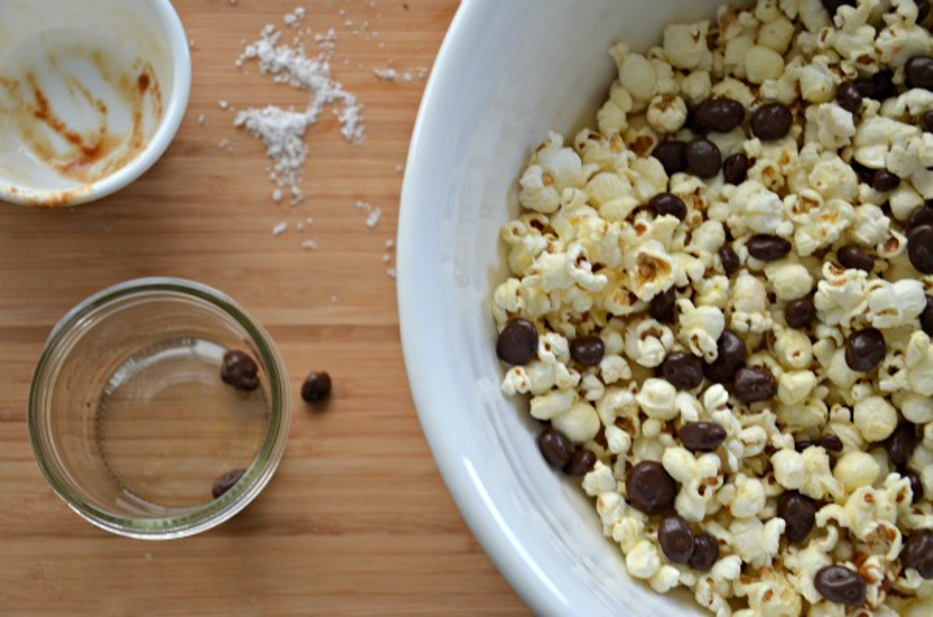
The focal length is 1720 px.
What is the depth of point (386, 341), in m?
0.510
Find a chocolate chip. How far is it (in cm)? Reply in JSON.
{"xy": [650, 487], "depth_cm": 45.4}
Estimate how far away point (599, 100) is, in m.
0.487
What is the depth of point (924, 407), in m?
0.456
